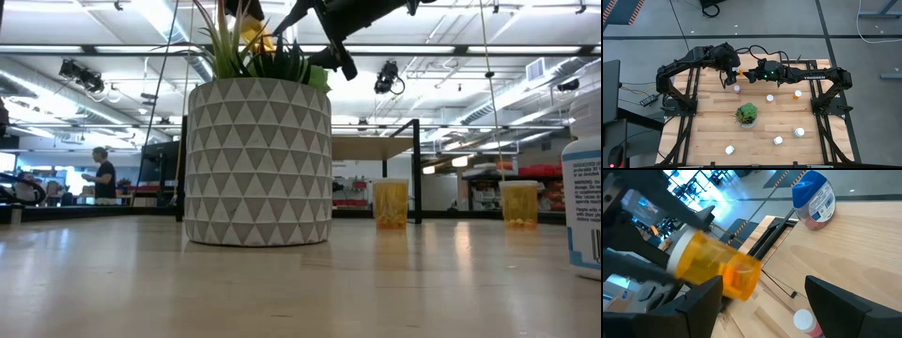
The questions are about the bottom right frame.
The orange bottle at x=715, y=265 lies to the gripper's left.
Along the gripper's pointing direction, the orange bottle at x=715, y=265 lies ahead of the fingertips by 2.1 centimetres.
